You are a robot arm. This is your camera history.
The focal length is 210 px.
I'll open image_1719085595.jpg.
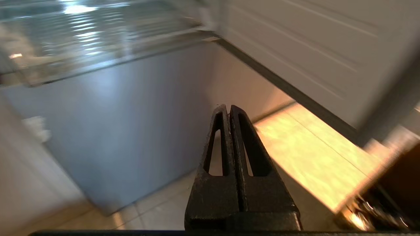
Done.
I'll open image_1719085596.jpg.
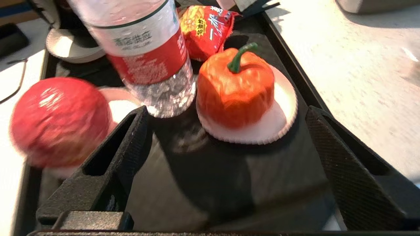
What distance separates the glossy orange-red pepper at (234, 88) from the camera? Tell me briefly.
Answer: Roughly 177 mm.
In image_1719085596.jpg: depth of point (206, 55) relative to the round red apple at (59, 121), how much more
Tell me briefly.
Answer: Point (206, 55) is 80 mm farther back.
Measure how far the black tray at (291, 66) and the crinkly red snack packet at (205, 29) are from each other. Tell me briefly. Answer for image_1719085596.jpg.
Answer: Straight line: 109 mm.
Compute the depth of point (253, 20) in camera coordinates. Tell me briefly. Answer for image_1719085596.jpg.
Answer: Roughly 302 mm.
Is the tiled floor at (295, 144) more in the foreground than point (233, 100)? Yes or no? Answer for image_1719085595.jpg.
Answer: no
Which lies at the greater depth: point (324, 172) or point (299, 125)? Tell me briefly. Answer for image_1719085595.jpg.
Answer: Farther: point (299, 125)
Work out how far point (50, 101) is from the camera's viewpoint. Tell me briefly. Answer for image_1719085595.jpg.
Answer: The camera is 552 mm from point (50, 101).
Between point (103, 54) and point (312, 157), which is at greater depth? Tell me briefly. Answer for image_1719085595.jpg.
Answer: Point (312, 157) sits farther back.
